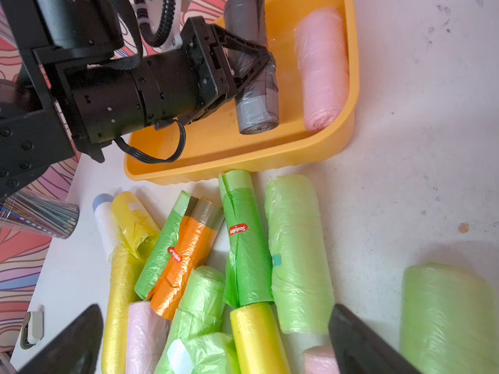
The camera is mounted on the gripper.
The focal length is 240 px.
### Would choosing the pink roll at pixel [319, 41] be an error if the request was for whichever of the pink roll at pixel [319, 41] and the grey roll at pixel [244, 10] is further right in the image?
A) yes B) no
B)

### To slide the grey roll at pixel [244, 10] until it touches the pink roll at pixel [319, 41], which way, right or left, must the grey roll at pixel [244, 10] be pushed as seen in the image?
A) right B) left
A)

